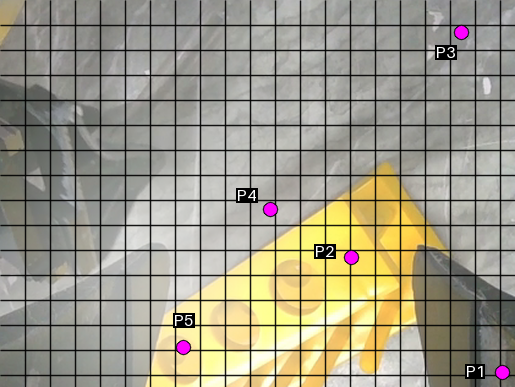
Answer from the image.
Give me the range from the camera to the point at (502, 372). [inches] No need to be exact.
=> That's 3 inches.
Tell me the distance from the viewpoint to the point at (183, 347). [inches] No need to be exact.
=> Roughly 9 inches from the viewpoint.
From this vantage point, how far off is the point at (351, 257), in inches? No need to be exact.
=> The depth is 7 inches.
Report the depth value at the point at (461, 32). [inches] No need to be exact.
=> About 10 inches from the camera.
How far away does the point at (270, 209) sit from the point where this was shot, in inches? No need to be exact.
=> The depth is 12 inches.
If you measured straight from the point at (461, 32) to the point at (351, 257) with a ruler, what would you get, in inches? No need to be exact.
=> Close to 5 inches.
